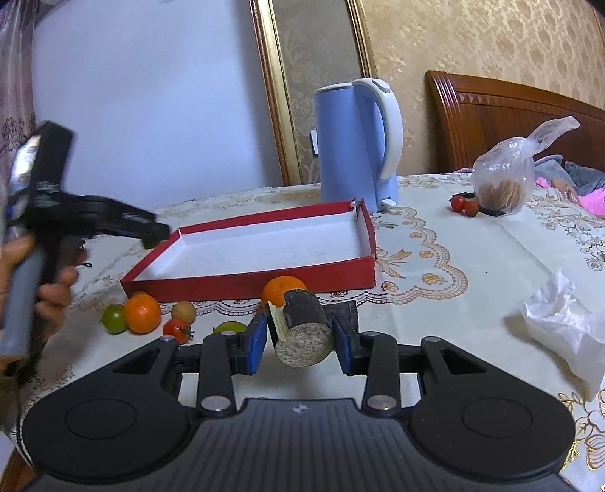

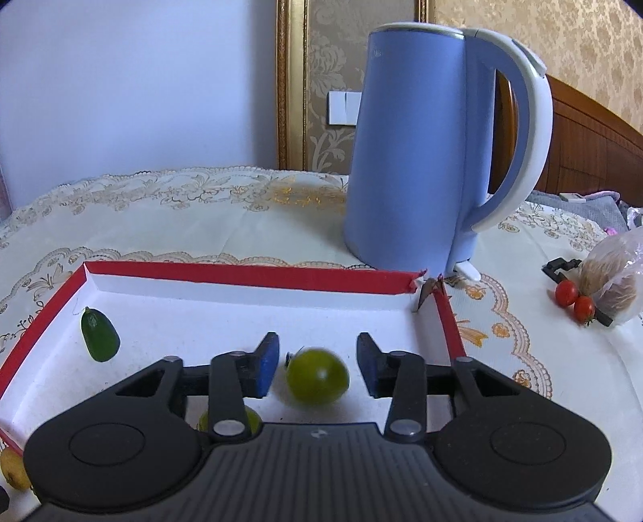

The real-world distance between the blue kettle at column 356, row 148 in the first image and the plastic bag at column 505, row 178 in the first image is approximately 25 centimetres.
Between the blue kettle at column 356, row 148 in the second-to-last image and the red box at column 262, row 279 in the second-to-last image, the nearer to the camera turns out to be the red box.
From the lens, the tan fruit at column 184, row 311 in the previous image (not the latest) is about 26 centimetres away.
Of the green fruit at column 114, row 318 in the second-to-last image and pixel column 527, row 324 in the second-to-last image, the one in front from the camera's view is pixel column 527, row 324 in the second-to-last image.
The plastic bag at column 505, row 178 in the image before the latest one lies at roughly 34 centimetres from the camera.
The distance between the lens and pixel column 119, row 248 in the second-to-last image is 56 centimetres.
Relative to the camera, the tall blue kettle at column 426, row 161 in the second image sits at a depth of 22 centimetres.
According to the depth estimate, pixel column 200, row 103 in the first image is 97 centimetres from the camera.
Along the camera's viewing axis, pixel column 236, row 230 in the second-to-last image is 46 centimetres out.
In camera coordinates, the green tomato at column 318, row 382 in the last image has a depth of 13 centimetres.
